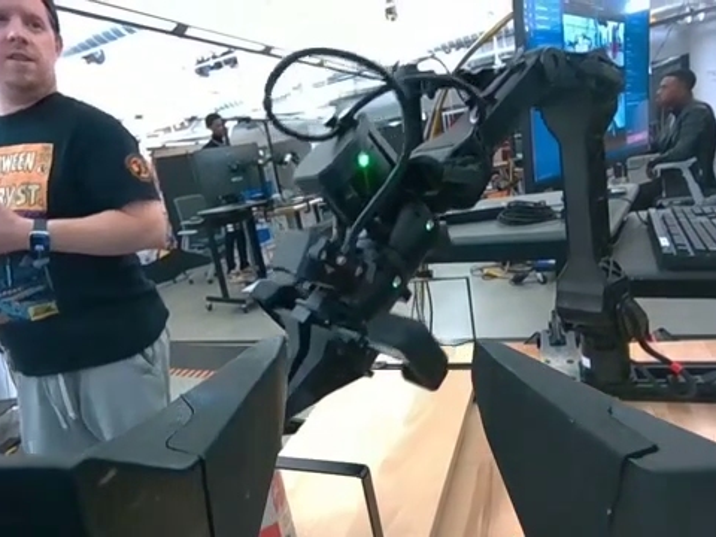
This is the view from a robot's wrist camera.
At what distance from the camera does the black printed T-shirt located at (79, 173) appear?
approx. 0.93 meters
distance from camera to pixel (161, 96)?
approx. 5.32 meters
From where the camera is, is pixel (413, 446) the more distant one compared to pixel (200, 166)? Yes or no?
no
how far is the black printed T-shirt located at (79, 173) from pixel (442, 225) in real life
approx. 0.82 meters
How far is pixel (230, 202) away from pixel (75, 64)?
approx. 2.46 meters
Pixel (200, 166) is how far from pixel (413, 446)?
approx. 4.09 meters
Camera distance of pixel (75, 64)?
approx. 4.94 meters
